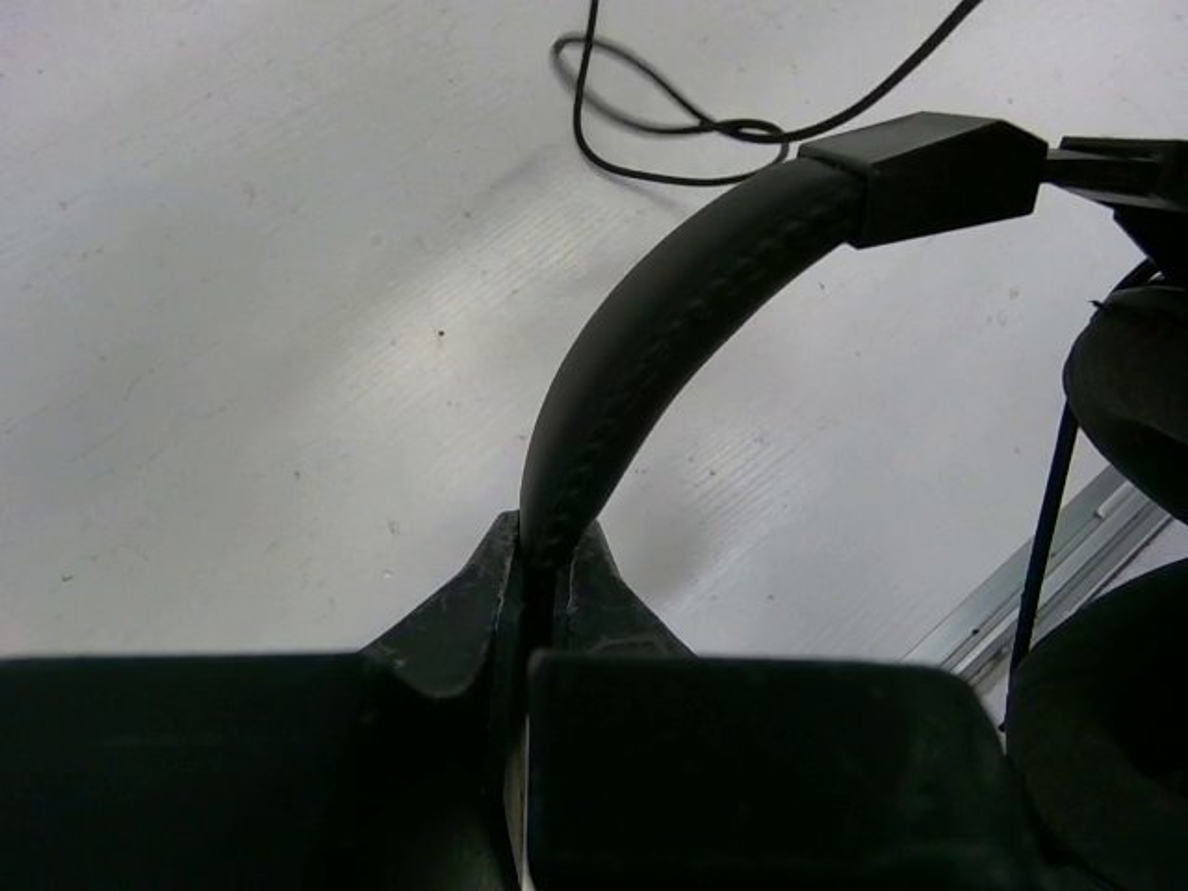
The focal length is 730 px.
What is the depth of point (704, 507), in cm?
33.6
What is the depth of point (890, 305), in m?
0.36
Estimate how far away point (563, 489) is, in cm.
10.6
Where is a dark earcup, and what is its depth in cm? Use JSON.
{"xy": [1127, 361], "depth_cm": 11.3}
